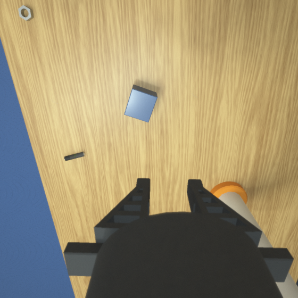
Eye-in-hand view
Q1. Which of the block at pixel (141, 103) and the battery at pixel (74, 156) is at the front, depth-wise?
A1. block

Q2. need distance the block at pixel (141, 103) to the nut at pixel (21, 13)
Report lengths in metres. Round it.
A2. 0.25

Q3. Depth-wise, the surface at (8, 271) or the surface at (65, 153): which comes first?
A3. surface at (65, 153)

